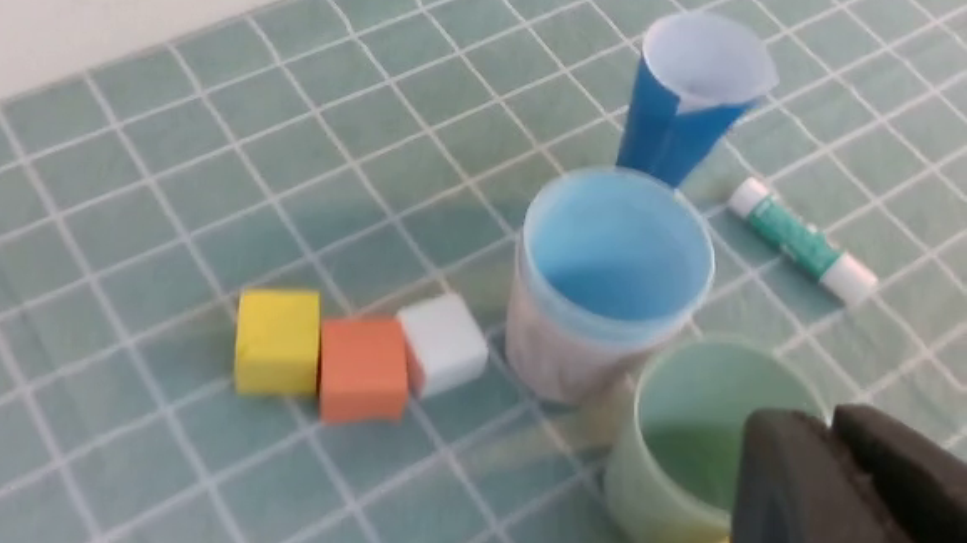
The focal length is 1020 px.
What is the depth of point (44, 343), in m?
0.462
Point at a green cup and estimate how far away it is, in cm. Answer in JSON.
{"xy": [675, 456], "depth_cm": 46.5}
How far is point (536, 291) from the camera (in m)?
0.399
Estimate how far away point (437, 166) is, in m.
0.549
